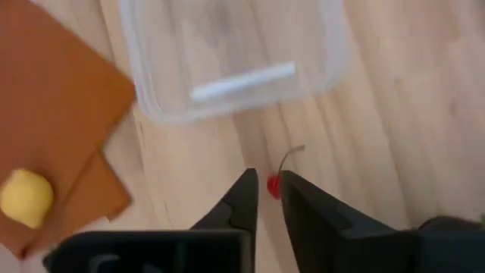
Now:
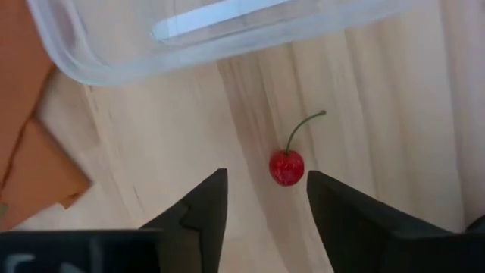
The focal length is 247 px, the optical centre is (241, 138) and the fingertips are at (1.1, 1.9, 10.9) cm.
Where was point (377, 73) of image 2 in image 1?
[338, 124]
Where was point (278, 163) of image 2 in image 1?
[273, 183]
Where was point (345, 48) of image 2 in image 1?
[316, 108]
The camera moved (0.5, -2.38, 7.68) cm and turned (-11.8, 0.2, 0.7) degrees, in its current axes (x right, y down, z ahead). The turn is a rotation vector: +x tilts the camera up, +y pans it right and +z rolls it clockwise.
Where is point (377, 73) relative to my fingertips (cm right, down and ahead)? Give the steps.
Same point in image 1: (338, 124)
Lens distortion: small
Corrected for the turn = (338, 124) rotated by (11.8, -0.2, -0.7) degrees = (340, 70)
Disparity in x = 340 - 377 = -37 px
Pixels from centre = 340 - 241 = 99 px
Depth = (focal length × move right - pixels from centre × move ahead) / disparity = (247 × 0.5 - 99 × 7.68) / (-37) = (123.5 - 760.32) / (-37) = -636.82 / (-37) = 17.2 cm
Right of the camera = (x - centre x) × depth / focal length = (377 - 241) × 17.2 / 247 = 9.5 cm
Down from the camera = (y - centre y) × depth / focal length = (73 - 138) × 17.2 / 247 = -4.5 cm
From the fingertips = (right, down, depth) - fingertips = (9.5, -4.5, 17.2) - (1.1, 1.9, 10.9) = (8.4, -6.4, 6.3) cm
Between the fingers? no
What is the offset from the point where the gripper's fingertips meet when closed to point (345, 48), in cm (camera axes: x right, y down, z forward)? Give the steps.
Same point in image 1: (316, 108)
Lens distortion: small
Corrected for the turn = (316, 108) rotated by (11.8, -0.2, -0.7) degrees = (318, 53)
Disparity in x = 318 - 345 = -27 px
Pixels from centre = 318 - 241 = 77 px
Depth = (focal length × move right - pixels from centre × move ahead) / disparity = (247 × 0.5 - 77 × 7.68) / (-27) = (123.5 - 591.36) / (-27) = -467.86 / (-27) = 17.3 cm
Right of the camera = (x - centre x) × depth / focal length = (345 - 241) × 17.3 / 247 = 7.3 cm
Down from the camera = (y - centre y) × depth / focal length = (48 - 138) × 17.3 / 247 = -6.3 cm
From the fingertips = (right, down, depth) - fingertips = (7.3, -6.3, 17.3) - (1.1, 1.9, 10.9) = (6.2, -8.2, 6.4) cm
Between the fingers? no
